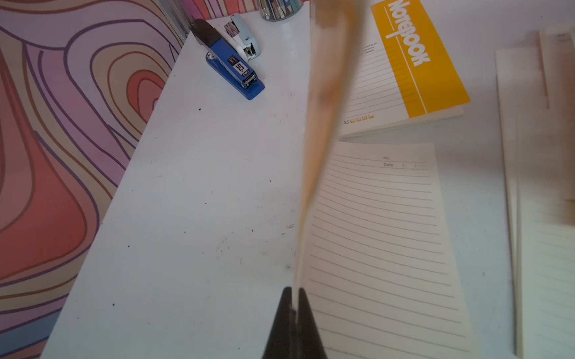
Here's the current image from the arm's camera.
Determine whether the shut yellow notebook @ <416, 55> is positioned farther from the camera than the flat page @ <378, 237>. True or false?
True
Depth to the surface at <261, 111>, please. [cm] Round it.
Roughly 32cm from the viewpoint.
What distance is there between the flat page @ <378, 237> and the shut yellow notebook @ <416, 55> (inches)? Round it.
They're about 8in apart.
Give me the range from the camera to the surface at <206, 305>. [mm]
It's about 230mm away.
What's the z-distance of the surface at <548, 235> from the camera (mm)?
It's about 178mm away.
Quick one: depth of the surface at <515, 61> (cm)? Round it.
Depth: 25cm.
